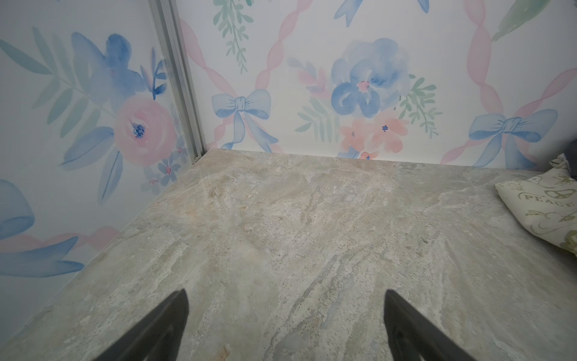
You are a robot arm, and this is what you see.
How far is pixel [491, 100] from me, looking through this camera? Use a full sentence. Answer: The camera is separated from pixel [491, 100] by 39.5 cm.
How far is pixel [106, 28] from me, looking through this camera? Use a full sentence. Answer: The camera is separated from pixel [106, 28] by 30.2 cm.
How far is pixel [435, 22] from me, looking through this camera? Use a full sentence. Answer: The camera is separated from pixel [435, 22] by 35.2 cm.
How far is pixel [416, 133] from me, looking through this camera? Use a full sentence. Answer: The camera is separated from pixel [416, 133] by 44.4 cm.
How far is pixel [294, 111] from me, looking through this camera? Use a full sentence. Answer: The camera is separated from pixel [294, 111] by 46.2 cm.
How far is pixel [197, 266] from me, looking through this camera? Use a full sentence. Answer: The camera is separated from pixel [197, 266] by 24.0 cm.
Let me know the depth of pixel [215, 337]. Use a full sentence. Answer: The camera's distance to pixel [215, 337] comes out to 18.2 cm.
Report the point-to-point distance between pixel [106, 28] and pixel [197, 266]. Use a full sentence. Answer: The direct distance between pixel [106, 28] and pixel [197, 266] works out to 35.5 cm.
